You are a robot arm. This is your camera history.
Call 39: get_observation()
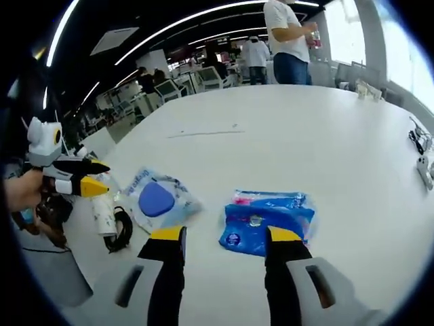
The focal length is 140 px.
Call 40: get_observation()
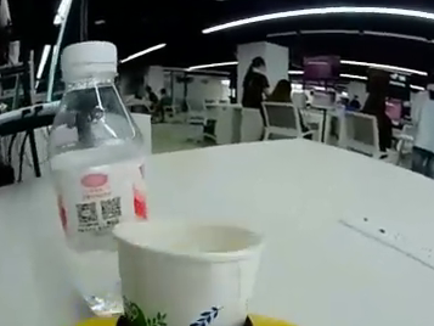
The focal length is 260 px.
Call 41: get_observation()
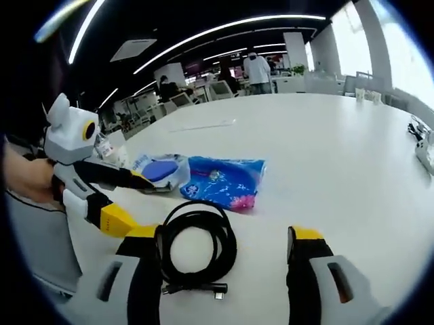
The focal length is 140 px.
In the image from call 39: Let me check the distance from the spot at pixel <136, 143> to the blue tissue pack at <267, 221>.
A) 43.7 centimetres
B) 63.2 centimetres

B)

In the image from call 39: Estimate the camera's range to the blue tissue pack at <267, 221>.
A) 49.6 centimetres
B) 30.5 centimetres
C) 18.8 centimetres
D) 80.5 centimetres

C)

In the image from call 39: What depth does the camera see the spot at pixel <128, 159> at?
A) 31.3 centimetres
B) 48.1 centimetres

B)

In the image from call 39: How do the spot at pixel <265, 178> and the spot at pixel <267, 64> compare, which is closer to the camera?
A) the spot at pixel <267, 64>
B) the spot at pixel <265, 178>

B)

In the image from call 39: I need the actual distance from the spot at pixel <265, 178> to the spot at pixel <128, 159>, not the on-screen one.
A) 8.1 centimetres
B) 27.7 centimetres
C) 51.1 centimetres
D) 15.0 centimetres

C)

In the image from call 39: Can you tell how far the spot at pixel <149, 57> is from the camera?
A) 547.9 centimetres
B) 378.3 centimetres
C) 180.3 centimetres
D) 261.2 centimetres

B)

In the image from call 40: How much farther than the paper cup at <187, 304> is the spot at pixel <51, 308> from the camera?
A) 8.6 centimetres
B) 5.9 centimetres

B)

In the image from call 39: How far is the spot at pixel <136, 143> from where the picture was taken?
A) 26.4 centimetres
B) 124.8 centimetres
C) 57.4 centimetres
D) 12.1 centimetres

C)

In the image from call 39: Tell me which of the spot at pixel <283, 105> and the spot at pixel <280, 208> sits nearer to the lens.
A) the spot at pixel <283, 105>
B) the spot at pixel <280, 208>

B)

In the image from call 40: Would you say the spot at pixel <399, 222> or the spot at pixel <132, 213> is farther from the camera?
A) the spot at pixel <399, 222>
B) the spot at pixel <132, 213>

A)

